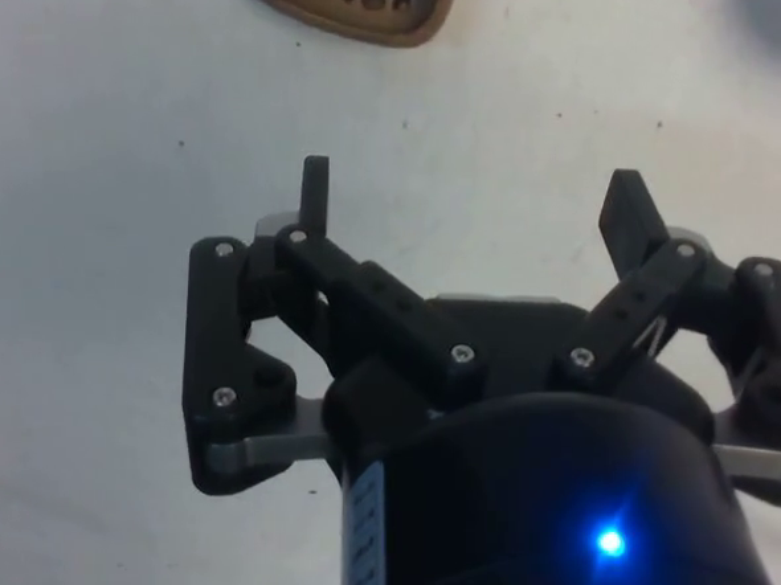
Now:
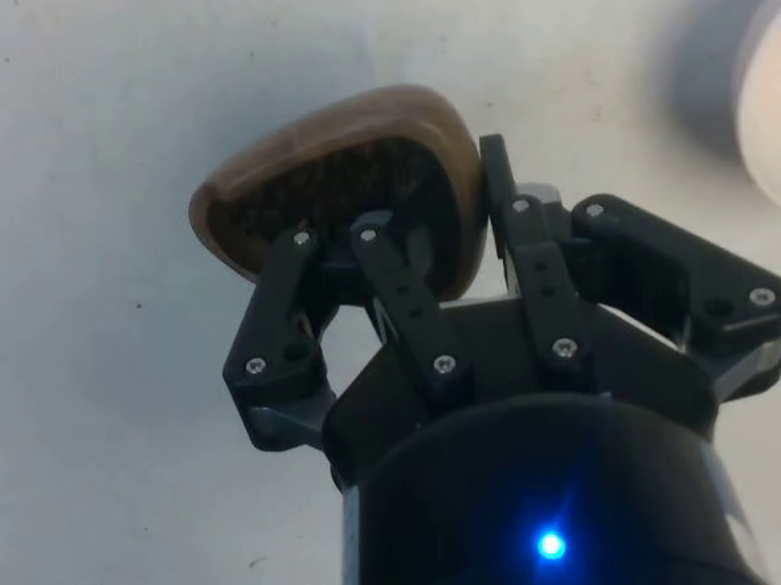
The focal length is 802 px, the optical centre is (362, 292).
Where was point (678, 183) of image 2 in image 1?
[733, 63]
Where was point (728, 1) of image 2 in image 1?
out of view
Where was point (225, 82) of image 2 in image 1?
out of view
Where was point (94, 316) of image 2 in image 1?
[134, 152]
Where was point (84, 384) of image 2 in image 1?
[110, 224]
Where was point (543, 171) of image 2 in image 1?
[611, 38]
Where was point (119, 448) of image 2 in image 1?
[136, 295]
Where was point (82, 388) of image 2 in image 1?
[108, 228]
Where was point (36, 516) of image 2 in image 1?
[36, 363]
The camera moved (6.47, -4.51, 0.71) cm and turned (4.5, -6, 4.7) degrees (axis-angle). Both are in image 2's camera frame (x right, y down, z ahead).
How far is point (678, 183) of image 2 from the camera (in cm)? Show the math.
In image 1: (733, 63)
Lens distortion: small
Corrected for the turn = (733, 63) rotated by (-4.5, 6, -4.7) degrees = (812, 85)
Disparity in x = 812 - 678 = 134 px
Pixels from centre = 812 - 362 = 450 px
Depth = (focal length * move right - pixels from centre * move ahead) / disparity = (802 * 6.47 - 450 * 0.71) / 134 = (5188.94 - 319.5) / 134 = 4869.44 / 134 = 36.3 cm
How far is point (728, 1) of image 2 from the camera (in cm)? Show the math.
In image 1: out of view, so can't triangulate
Depth ≈ 31.7 cm
